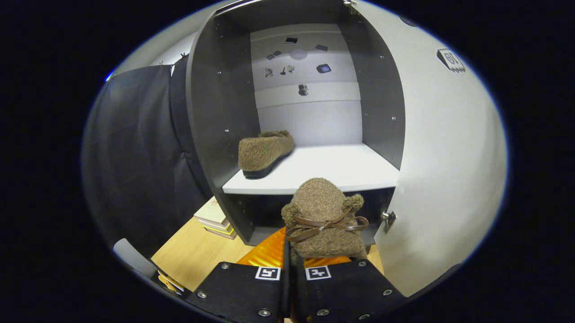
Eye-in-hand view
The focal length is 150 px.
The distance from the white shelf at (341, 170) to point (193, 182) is 100.9 cm.
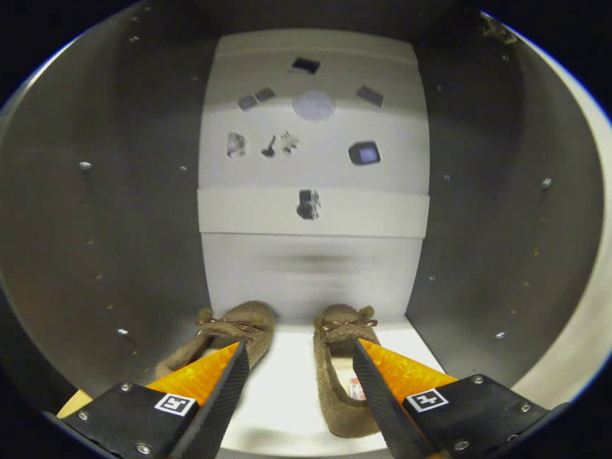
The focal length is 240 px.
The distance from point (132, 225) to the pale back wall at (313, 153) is 23.9 cm.
